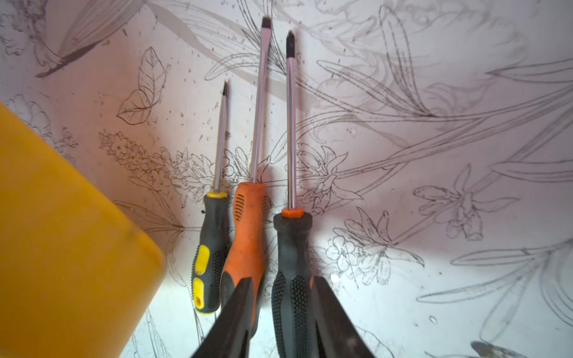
Q: Is the gripper's aim within 4.6cm of the orange-handled screwdriver near (247, 235)? Reply YES or NO.
A: YES
Q: Advancing 6cm: do the gripper fingertips stop short of the black-handled screwdriver near (291, 235)? Reply YES or NO.
A: NO
